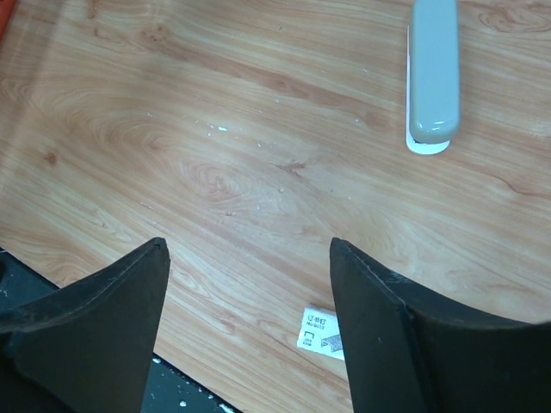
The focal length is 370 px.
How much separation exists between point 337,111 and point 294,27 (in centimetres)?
8.5

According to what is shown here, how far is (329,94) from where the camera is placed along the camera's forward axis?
0.305 metres

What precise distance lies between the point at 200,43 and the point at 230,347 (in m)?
0.275

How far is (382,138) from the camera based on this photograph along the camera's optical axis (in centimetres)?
29.2

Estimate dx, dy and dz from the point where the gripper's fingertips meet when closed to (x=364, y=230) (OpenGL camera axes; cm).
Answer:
(8.5, -0.1, -14.2)

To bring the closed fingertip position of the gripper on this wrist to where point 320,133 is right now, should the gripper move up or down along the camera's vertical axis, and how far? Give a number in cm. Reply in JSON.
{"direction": "up", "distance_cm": 7.6}

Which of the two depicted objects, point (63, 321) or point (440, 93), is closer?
point (63, 321)

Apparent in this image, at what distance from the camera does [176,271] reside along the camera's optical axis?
329mm

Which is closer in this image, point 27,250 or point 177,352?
point 177,352

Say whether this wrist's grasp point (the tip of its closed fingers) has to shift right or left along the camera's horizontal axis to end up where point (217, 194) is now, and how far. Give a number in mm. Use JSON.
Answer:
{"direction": "left", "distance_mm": 35}

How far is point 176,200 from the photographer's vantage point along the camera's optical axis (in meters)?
0.334

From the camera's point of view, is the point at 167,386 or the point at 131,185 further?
the point at 131,185

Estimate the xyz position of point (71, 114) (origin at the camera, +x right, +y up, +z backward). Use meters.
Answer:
(-0.215, 0.098, -0.372)

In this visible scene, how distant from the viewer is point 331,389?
0.289m

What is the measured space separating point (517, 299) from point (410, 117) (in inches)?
5.71

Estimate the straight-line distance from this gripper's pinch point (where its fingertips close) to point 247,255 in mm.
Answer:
167

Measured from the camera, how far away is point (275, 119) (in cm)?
31.5

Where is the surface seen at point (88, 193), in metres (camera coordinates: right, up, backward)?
(-0.190, 0.014, -0.360)

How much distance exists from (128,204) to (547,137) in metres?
0.341

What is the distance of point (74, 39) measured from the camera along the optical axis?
378 mm

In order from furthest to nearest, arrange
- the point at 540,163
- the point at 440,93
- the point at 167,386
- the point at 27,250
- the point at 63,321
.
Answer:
1. the point at 27,250
2. the point at 167,386
3. the point at 540,163
4. the point at 440,93
5. the point at 63,321

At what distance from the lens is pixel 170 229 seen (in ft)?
1.095

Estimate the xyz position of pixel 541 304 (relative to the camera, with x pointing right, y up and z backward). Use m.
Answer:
(0.177, -0.065, -0.259)

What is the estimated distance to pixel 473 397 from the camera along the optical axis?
6.4 cm

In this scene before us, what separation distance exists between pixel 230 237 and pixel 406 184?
0.148 m

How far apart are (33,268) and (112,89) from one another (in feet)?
0.680

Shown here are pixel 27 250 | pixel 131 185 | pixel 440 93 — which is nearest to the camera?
pixel 440 93
